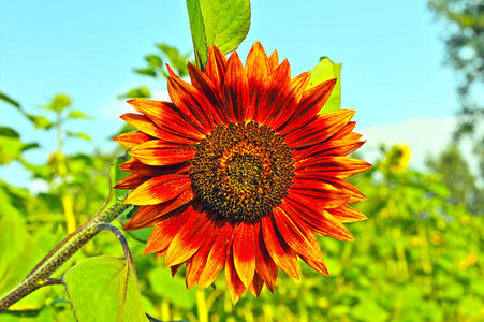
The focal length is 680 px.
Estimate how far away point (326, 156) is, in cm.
39.7
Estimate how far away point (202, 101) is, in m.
0.38
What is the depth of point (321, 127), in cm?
39.1
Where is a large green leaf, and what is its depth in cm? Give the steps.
Position in the image: (325, 75)
Edge pixels: (323, 57), (334, 110)
Size in pixels = √((334 - 323)² + (110 - 57)²) = 54 px
Physical size ≈ 3.2 cm
Depth = focal length · physical size / size in pixels = 680 · 3.2 / 54 = 40.3 cm
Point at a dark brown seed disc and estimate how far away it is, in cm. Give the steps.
Position in the image: (242, 171)
Edge pixels: (194, 188), (291, 151)
Size in pixels = √((291 - 194)² + (188 - 151)²) = 104 px
Physical size ≈ 6.2 cm
Depth = focal length · physical size / size in pixels = 680 · 6.2 / 104 = 40.5 cm
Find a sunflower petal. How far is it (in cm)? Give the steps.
Position in the image: (165, 117)
Edge pixels: (130, 100), (203, 136)
Size in pixels = √((203 - 130)² + (136 - 100)²) = 81 px
Physical size ≈ 4.6 cm
Depth = focal length · physical size / size in pixels = 680 · 4.6 / 81 = 38.6 cm
